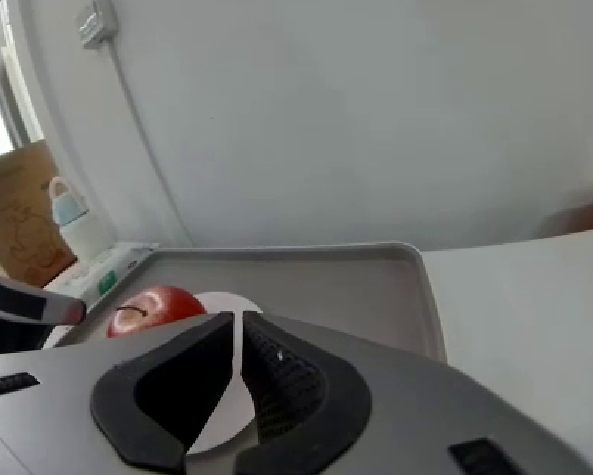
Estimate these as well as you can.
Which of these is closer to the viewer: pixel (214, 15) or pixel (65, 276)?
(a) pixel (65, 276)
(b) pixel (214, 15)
(b) pixel (214, 15)
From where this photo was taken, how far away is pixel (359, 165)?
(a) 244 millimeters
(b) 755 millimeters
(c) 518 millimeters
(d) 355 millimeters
(d) 355 millimeters
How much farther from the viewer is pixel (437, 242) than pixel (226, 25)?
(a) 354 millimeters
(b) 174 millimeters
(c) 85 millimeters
(b) 174 millimeters
